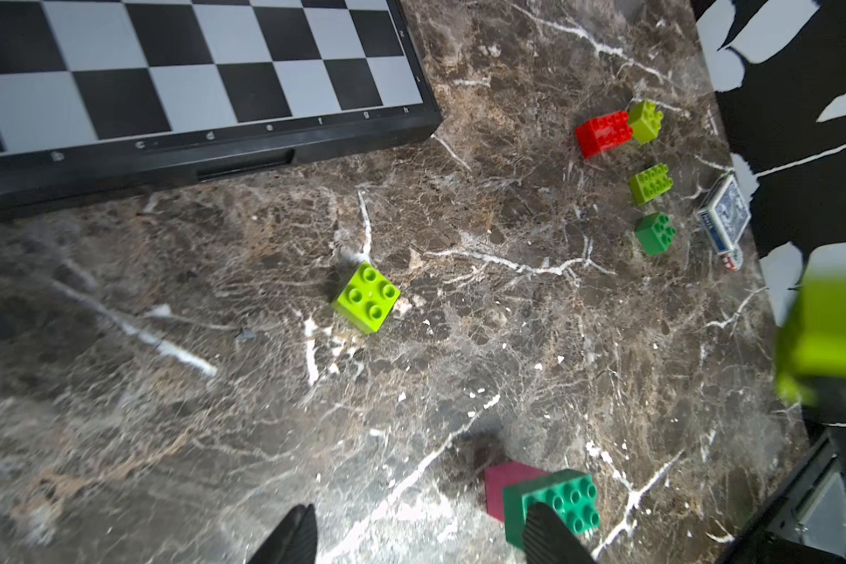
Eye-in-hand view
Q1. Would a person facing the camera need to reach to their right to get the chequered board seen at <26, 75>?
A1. yes

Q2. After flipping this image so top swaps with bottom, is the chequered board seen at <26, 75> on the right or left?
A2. left

